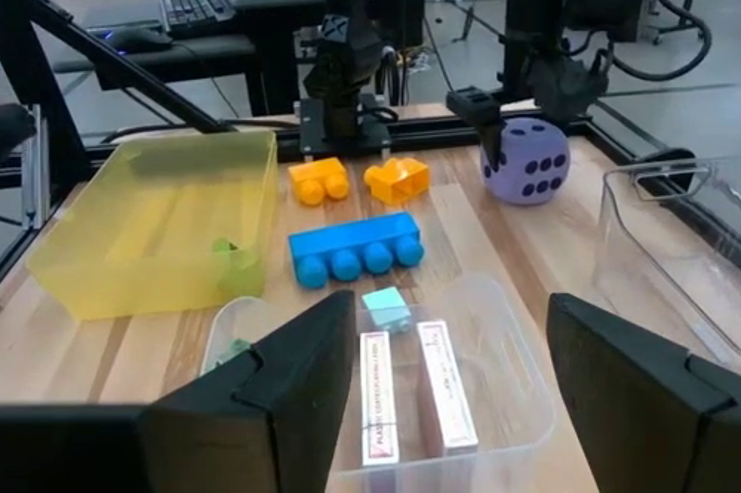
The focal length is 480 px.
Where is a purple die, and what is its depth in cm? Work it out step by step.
Position in the image: (528, 179)
Edges: (524, 117), (524, 203)
Span in pixels = 203 - 117 = 86 px
Actual span ~ 9.9 cm
Depth = focal length * actual span / span in pixels = 480 * 9.9 / 86 = 55.3 cm
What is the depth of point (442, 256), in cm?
49.9
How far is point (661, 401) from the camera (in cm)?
6.6
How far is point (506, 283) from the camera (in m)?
0.465
